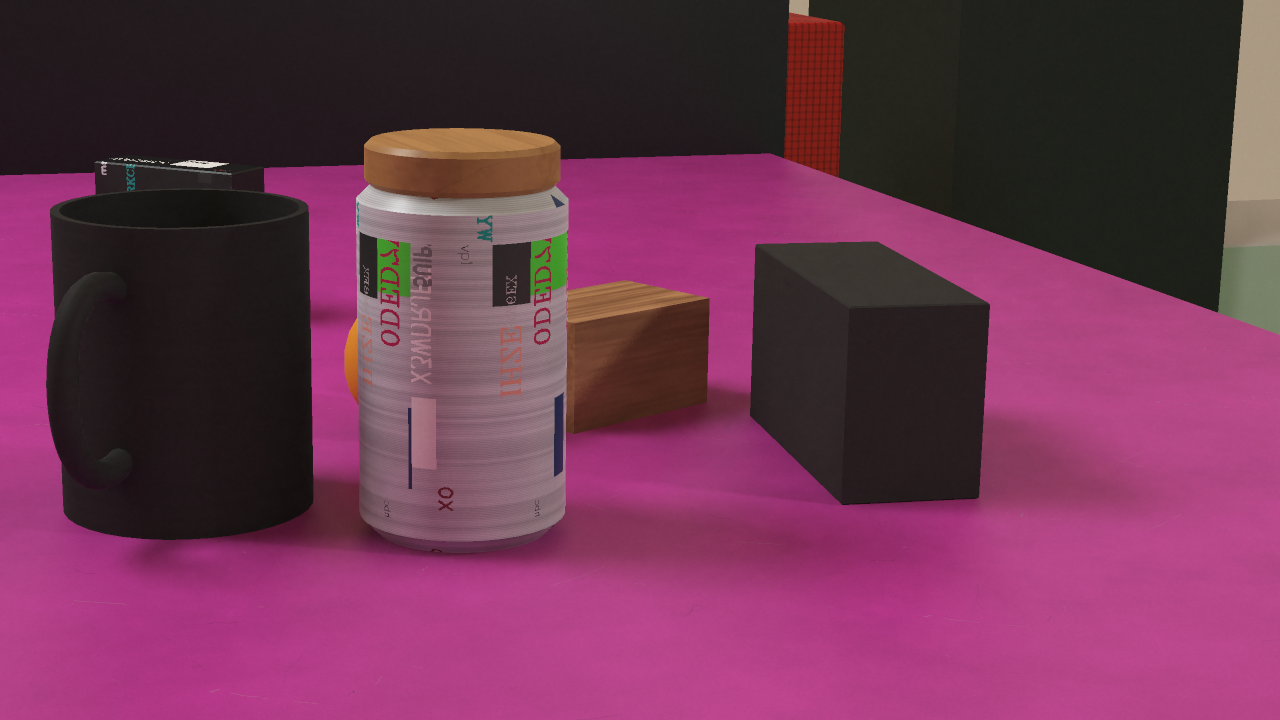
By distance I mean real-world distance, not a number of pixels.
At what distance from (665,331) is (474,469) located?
0.208m

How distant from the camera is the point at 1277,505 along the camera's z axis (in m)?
0.796

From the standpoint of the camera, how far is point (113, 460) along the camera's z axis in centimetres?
72.0

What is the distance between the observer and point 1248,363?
3.353 ft

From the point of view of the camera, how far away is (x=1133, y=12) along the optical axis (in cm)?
307.9

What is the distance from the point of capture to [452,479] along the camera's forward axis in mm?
712

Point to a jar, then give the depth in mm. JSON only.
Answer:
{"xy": [462, 338], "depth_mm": 702}

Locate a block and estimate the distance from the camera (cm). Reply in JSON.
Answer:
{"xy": [633, 353], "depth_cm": 89.2}

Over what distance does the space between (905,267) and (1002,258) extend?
0.450 m

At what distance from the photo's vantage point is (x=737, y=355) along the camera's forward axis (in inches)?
40.10

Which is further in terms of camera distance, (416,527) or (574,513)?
(574,513)

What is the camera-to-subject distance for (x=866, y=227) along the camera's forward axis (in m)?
1.378

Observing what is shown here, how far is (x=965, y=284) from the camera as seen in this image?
1199 millimetres

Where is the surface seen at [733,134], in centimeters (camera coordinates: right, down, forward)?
(7.4, -17.8, 169.9)

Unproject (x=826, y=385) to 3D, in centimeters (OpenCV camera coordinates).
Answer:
(6.9, 0.9, 79.9)

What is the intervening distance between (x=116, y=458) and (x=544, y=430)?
0.144 metres

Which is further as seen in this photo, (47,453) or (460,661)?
(47,453)

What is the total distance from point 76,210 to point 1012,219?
8.025ft
